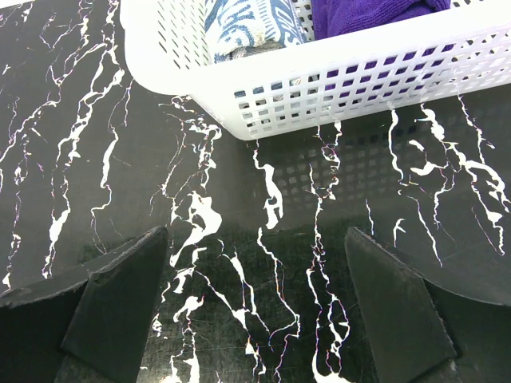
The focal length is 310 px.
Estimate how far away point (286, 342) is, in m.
0.186
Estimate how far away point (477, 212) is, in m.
0.198
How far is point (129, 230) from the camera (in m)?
0.239
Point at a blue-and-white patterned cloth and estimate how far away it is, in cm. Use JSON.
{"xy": [242, 28], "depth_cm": 19.5}
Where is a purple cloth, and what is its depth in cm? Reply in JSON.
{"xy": [336, 17], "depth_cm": 21.2}
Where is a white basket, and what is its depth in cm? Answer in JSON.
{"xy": [445, 53], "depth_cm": 16.5}
